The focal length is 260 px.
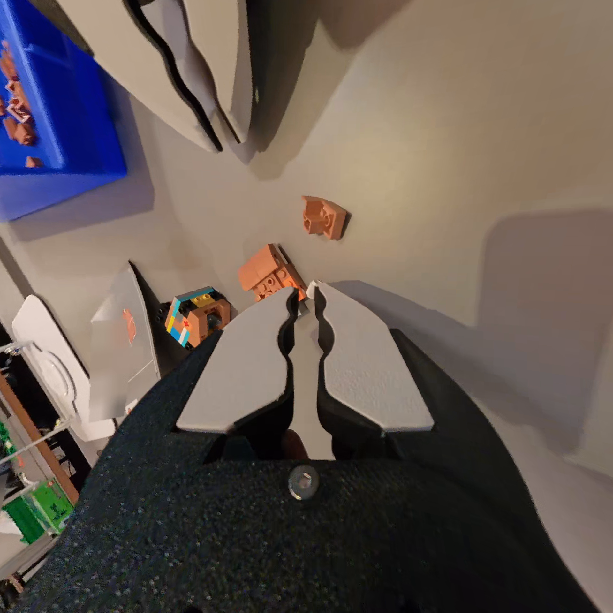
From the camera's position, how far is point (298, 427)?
211mm

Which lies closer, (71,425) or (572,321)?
(572,321)

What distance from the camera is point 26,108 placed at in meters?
0.22

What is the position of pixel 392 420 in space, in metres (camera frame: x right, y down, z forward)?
(0.022, 0.029, 0.065)

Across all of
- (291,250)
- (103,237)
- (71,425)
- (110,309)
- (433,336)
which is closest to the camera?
(433,336)

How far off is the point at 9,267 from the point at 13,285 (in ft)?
0.10

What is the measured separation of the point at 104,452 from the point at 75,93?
0.725ft

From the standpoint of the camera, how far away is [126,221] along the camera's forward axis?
0.23 metres

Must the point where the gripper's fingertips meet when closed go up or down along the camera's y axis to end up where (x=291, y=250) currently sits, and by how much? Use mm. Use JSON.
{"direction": "up", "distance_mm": 27}

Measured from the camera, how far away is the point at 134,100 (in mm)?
183

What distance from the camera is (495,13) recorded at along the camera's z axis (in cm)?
9.7

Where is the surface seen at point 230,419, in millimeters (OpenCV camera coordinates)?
(-19, 29, 65)

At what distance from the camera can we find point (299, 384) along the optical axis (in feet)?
0.64

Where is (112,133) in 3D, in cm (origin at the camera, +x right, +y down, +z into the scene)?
(-14.7, -13.1, 19.6)

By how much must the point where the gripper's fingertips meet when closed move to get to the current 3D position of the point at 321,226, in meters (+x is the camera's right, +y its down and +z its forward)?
(0.009, -0.036, 0.001)

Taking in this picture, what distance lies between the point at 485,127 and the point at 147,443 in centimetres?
16.3

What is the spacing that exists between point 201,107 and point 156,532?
0.542 feet

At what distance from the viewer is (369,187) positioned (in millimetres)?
135

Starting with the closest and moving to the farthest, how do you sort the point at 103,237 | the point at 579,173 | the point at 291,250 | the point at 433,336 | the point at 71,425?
the point at 579,173, the point at 433,336, the point at 291,250, the point at 103,237, the point at 71,425

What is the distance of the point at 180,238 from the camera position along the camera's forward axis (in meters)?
0.20

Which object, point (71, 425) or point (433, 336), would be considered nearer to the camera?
point (433, 336)

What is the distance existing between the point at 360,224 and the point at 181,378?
11.5 cm

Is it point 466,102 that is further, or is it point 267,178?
point 267,178

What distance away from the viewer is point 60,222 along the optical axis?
0.27 meters

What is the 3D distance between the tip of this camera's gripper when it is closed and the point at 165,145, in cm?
15.0

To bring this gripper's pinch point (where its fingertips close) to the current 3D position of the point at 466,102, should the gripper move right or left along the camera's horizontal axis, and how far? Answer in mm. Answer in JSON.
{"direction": "right", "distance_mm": 68}

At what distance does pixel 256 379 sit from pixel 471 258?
0.12 meters
